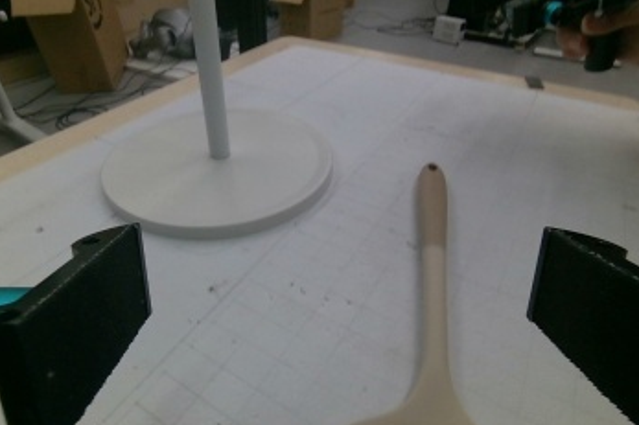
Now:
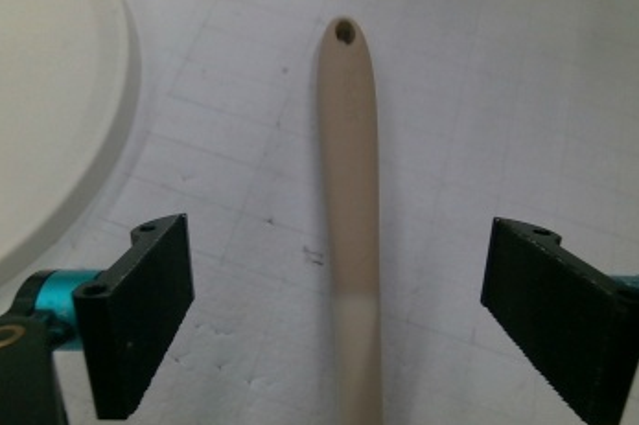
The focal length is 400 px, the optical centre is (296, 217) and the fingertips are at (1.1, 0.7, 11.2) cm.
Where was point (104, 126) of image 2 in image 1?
[316, 186]
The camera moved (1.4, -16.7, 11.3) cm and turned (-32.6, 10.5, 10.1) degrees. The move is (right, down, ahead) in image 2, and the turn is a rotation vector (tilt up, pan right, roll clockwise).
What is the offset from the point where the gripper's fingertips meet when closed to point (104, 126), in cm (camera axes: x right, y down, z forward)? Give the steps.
Same point in image 1: (316, 186)
Lens distortion: small
Corrected for the turn = (316, 186) rotated by (32.6, -10.5, -10.1) degrees = (205, -83)
Parallax in y = -83 - 126 = -209 px
Pixels from centre = -83 - 217 = -300 px
Depth = (focal length * move down - pixels from centre * move ahead) / parallax = (400 * (-16.7) - (-300) * 11.3) / (-209) = (-6680 - (-3390)) / (-209) = -3290 / (-209) = 15.7 cm
Right of the camera = (x - centre x) * depth / focal length = (104 - 296) * 15.7 / 400 = -7.5 cm
Down from the camera = (y - centre y) * depth / focal length = (126 - 217) * 15.7 / 400 = -3.6 cm
From the fingertips = (right, down, depth) - fingertips = (-7.5, -3.6, 15.7) - (1.1, 0.7, 11.2) = (-8.6, -4.3, 4.5) cm
Between the fingers? no
